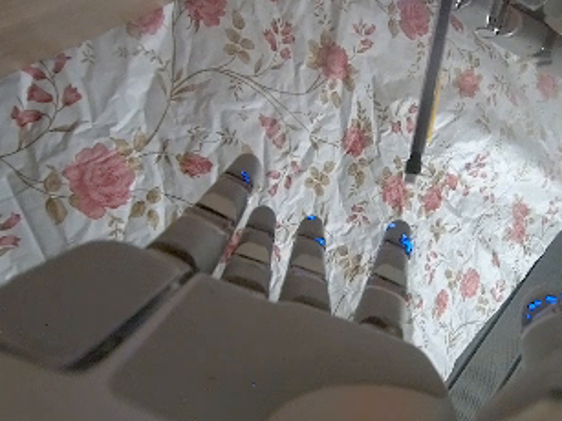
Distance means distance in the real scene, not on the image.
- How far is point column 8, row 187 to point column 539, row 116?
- 1.039 m.
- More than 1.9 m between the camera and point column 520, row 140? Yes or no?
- No.
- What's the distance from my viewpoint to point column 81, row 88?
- 0.556 m.
